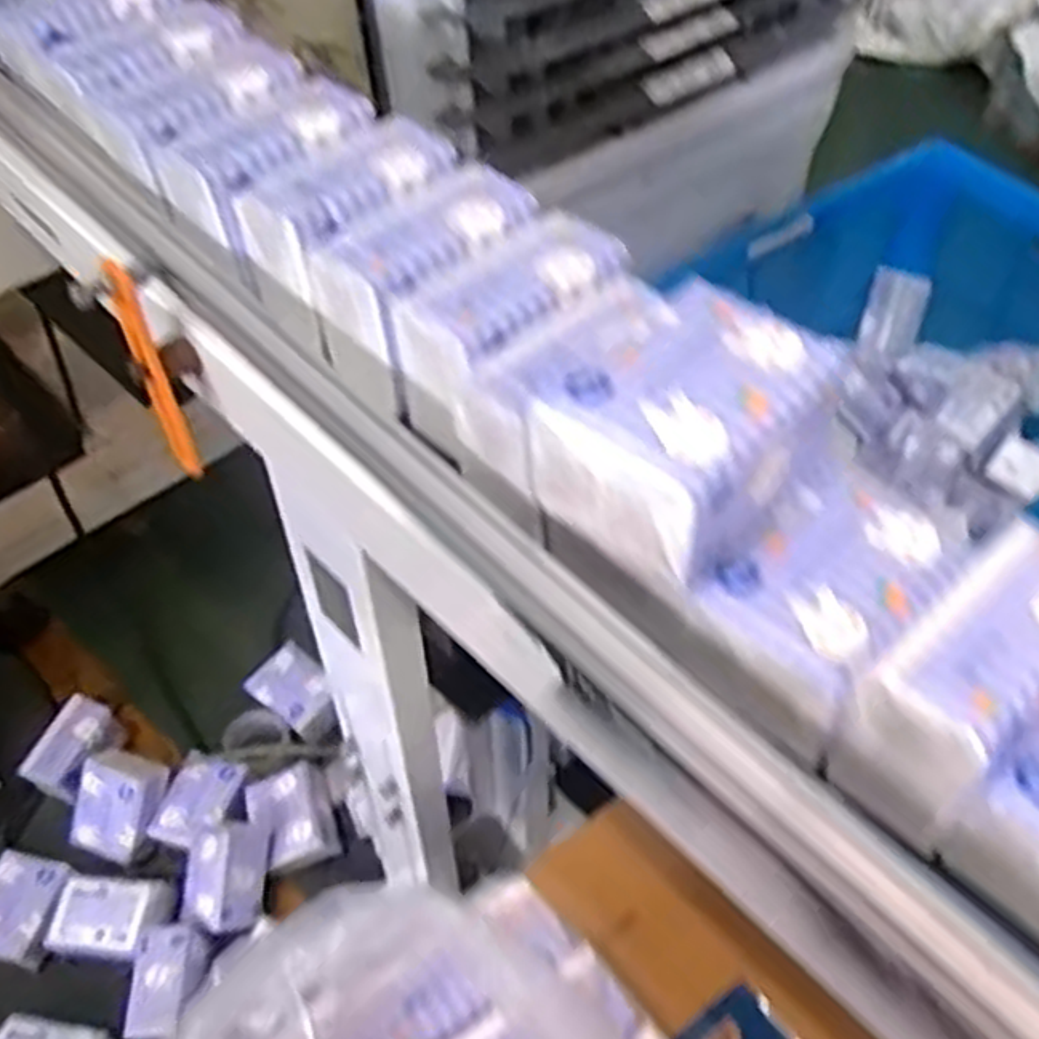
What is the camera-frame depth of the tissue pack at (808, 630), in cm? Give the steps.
Opposite edges: (898, 491), (737, 708)
True span across the line of sight ≈ 12.7 cm
Apparent span = √((898 - 737)² + (708 - 491)²) = 270 px
Focal length ≈ 1020 px
Distance from the camera = focal length · true span / apparent span = 1020 · 12.7 / 270 = 48.0 cm
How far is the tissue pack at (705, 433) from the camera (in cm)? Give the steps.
Opposite edges: (758, 307), (587, 541)
True span across the line of sight ≈ 13.0 cm
Apparent span = √((758 - 587)² + (541 - 307)²) = 290 px
Distance from the camera = focal length · true span / apparent span = 1020 · 13.0 / 290 = 45.7 cm
